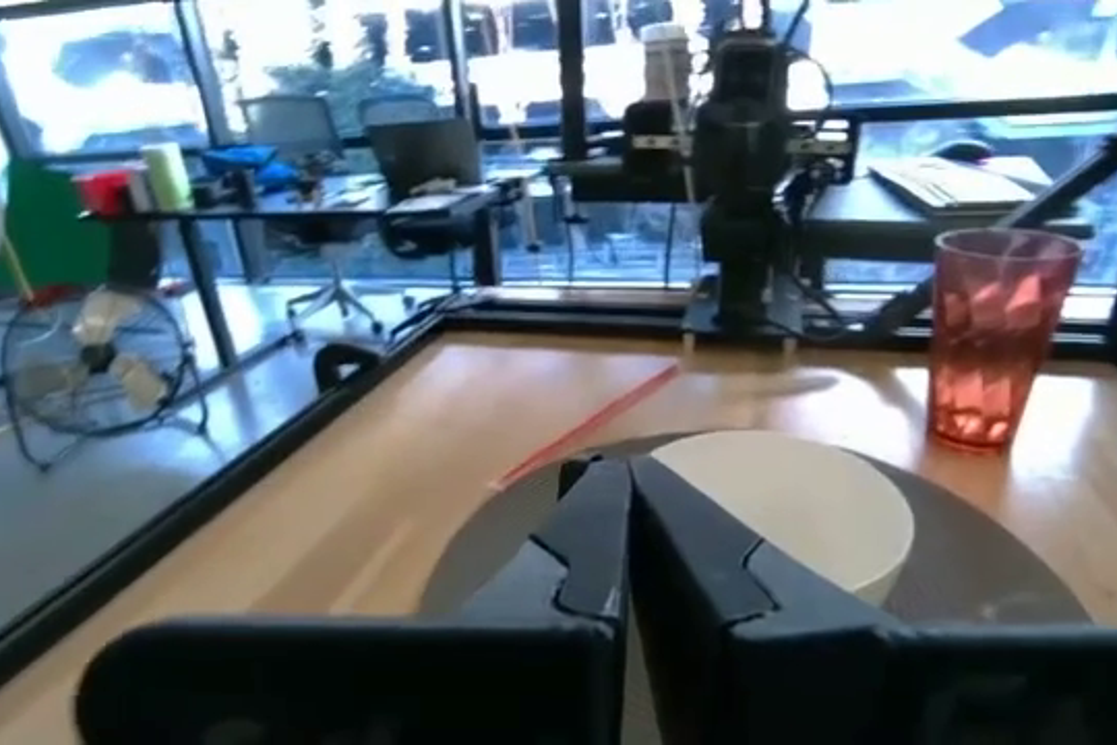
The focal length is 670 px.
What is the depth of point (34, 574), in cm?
209.0
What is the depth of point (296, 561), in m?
0.466
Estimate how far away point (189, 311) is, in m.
3.633
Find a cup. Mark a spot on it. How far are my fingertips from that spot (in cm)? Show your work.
Where the fingertips would meet: at (620, 496), depth ≈ 11.0 cm
Cup: at (1004, 270), depth ≈ 46.6 cm
Ahead = object depth − fingertip depth = 46.6 − 11.0 = 35.6 cm
Right of the fingertips ≈ 30.3 cm
Down from the fingertips ≈ -9.6 cm
Straight-line distance = √(ahead² + right² + down²) = √(35.6² + 30.3² + (-9.6)²) = 47.7 cm
